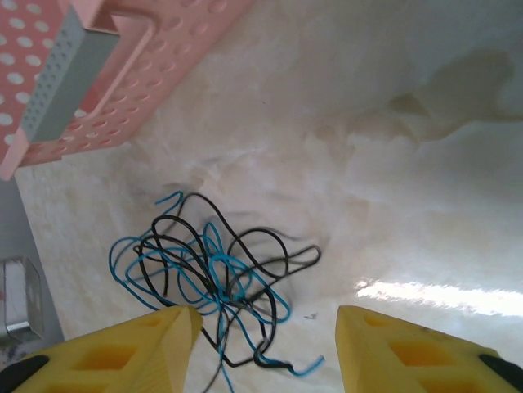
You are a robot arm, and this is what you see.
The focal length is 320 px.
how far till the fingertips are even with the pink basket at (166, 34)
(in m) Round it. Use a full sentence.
Only counting the approach direction, the pink basket at (166, 34) is forward of the fingertip plane by 0.09 m.
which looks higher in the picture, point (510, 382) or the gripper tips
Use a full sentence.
The gripper tips are higher in the picture.
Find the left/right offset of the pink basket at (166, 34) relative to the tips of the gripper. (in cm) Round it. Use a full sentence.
With respect to the gripper tips, the lateral displacement of the pink basket at (166, 34) is 4 cm to the left.
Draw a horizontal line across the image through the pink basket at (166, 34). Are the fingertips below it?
Yes.
